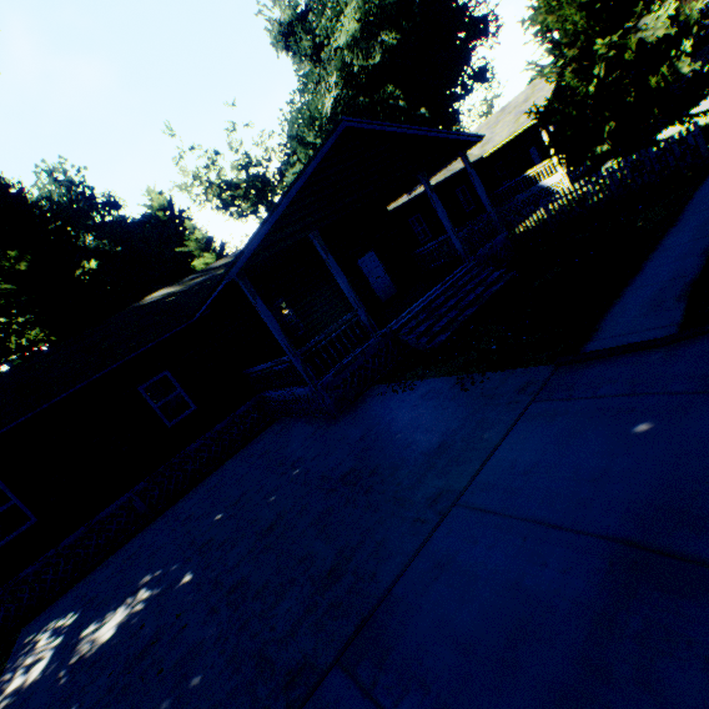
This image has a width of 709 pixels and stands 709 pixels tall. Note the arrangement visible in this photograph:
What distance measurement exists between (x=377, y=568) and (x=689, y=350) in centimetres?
475

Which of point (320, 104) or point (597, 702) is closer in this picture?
point (597, 702)

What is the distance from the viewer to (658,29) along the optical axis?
496 inches

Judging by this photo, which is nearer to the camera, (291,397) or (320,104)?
(291,397)

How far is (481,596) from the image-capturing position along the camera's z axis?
11.9 feet

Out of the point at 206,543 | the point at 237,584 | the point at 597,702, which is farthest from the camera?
the point at 206,543

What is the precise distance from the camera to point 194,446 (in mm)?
13375

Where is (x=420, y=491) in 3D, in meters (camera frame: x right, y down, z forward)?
(0.95, 1.97, 5.70)

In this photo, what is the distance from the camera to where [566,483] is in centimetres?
420

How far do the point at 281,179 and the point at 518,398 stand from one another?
4979 centimetres

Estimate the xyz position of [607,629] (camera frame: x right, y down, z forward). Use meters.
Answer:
(1.82, 1.98, 2.80)

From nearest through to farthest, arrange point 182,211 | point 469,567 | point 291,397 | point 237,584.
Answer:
1. point 469,567
2. point 237,584
3. point 291,397
4. point 182,211

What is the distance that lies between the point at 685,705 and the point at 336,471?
607 centimetres

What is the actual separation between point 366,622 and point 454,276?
11.3 m

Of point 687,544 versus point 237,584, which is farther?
point 237,584

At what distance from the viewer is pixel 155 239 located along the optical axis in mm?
55428

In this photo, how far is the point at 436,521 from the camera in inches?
195

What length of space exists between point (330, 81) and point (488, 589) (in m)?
39.6

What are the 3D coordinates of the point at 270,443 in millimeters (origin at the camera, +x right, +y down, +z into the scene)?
(-2554, 2731, 12249)

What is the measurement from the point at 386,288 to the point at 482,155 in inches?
559

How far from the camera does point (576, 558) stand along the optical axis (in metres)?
3.39

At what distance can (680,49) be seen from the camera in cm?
1251

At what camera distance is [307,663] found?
4.19 meters
